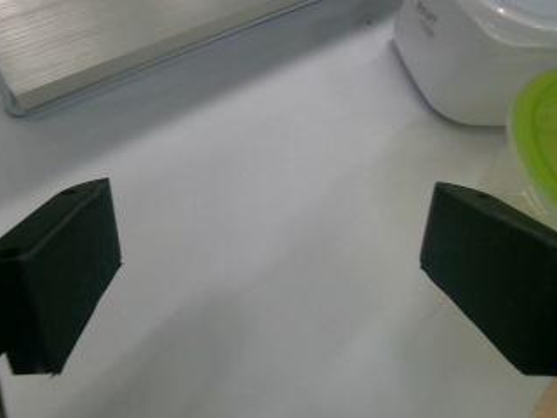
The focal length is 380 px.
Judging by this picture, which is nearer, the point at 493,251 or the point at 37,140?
the point at 493,251

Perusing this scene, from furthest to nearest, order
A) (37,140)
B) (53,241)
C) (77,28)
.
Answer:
(77,28) → (37,140) → (53,241)

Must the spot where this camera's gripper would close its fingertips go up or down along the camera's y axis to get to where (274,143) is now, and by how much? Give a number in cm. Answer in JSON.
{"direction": "up", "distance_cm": 3.6}

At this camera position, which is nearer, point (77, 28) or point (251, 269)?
point (251, 269)

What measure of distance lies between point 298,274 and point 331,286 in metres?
0.014

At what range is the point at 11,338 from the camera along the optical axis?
6.4cm

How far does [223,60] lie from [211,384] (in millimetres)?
184

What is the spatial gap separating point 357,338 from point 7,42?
0.736 feet

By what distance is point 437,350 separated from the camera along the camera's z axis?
0.148m

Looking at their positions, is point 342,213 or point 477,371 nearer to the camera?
point 477,371

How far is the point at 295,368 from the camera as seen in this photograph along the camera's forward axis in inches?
5.29

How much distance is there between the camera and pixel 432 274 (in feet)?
0.335

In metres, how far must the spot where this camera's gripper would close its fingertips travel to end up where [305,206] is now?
0.066

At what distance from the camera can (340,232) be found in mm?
172

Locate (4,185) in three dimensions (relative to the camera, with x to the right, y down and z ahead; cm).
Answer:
(-12.1, -1.0, 15.5)

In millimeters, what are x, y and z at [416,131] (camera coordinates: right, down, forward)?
(78, -44, 222)

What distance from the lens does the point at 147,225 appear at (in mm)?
156

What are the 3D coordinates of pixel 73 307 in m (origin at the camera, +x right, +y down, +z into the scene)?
(-0.043, 0.021, 0.075)

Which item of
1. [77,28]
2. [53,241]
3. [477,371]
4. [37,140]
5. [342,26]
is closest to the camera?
[53,241]

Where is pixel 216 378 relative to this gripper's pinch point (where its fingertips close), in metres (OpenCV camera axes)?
(-0.021, 0.056, 0.015)

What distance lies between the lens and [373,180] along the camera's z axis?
19.4 cm

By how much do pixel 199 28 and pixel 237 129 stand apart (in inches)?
2.92

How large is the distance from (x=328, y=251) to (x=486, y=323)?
3.27 inches

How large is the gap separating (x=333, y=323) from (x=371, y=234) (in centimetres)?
4.7

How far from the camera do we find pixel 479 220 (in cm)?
8.7

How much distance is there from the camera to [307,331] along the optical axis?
14.3 cm

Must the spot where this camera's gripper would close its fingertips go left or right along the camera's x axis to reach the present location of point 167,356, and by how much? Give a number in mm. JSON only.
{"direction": "left", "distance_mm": 39}
